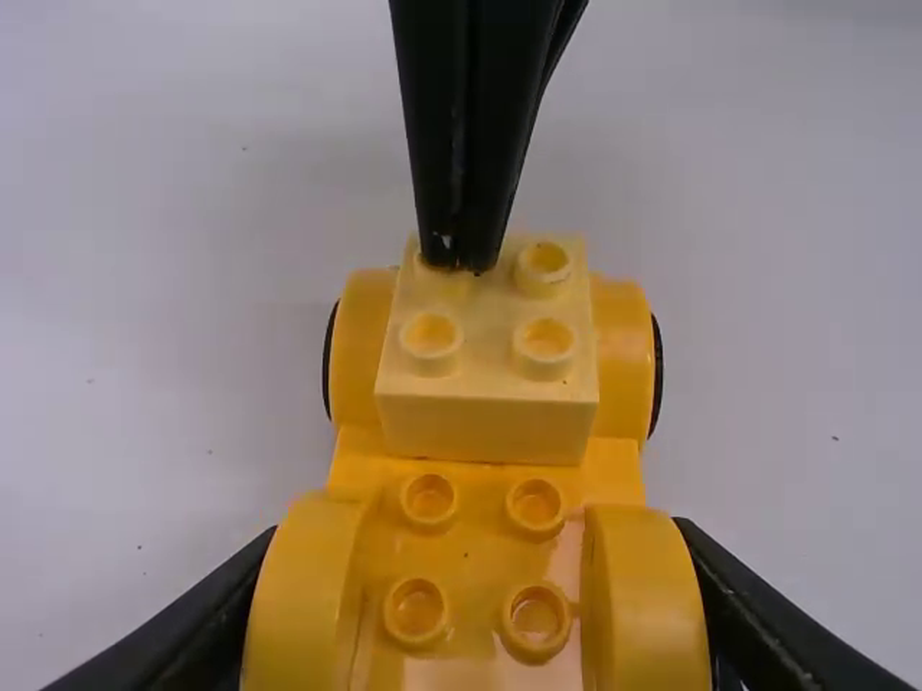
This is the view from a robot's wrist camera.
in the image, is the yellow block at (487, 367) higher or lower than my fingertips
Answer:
higher
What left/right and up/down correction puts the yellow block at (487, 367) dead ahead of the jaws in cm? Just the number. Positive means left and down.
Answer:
(-0.2, -3.3)
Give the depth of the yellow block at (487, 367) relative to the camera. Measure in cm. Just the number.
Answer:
8.4
